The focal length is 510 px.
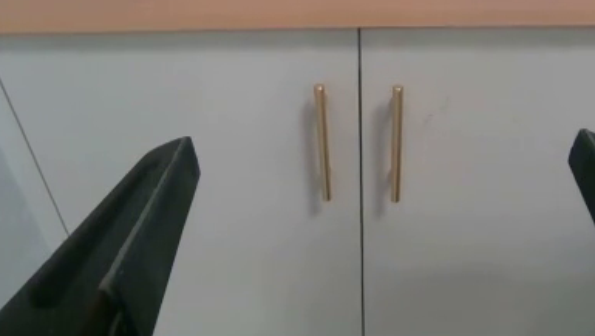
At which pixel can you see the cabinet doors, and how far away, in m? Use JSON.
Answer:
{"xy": [476, 245], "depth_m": 0.619}

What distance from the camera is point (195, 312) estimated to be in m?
0.75

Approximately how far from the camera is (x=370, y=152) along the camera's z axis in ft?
1.83

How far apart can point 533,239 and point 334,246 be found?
0.25m

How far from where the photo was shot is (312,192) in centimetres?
60.1

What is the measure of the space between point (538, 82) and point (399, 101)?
14.2cm

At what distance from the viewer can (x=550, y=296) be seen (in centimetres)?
65.7

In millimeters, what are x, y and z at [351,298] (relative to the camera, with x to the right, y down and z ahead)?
(78, 182, 703)

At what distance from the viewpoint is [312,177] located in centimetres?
58.7

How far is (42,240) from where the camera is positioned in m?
0.69

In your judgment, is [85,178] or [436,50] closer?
[436,50]

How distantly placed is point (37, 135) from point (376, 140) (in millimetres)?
382

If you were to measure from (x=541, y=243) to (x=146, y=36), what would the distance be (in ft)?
1.69

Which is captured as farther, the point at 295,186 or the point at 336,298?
the point at 336,298

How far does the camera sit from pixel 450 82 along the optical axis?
0.50 metres

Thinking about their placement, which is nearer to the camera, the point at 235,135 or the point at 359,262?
the point at 235,135

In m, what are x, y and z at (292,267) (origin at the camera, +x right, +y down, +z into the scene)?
(-0.003, 0.132, 0.677)

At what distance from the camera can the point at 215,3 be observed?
0.51 meters
